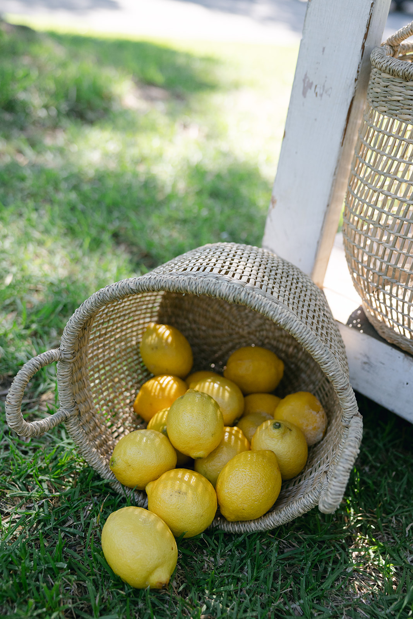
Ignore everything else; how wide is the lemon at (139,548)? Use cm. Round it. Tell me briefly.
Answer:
Something like 7 cm.
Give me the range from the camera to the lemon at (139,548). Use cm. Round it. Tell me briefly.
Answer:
It's roughly 68 cm from the lens.
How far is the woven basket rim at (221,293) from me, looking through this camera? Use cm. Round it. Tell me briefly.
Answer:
Roughly 72 cm from the viewpoint.
